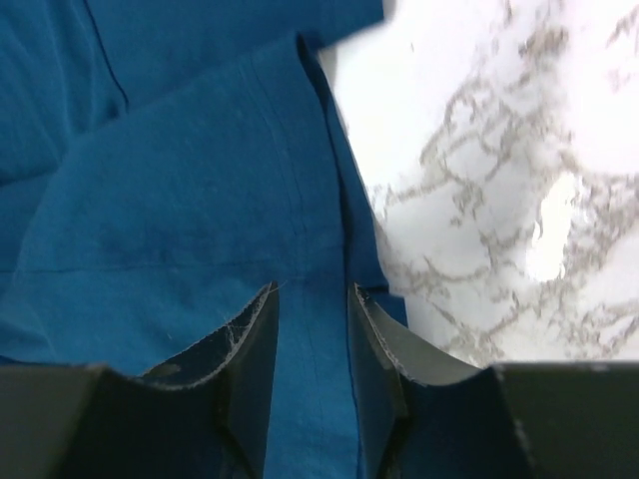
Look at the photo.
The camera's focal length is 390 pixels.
Which sits further from the lens, the spot at [313, 167] or the spot at [580, 75]? Reply in plain English.
The spot at [313, 167], by depth.
How far is the spot at [295, 387] from me, looking through this camera? Give it in cm. Reply in plain English.
Somewhere near 18.8 centimetres.
Give me the depth of the spot at [565, 15]. Give it in cm. Reply in plain English.
12.0 centimetres or so.
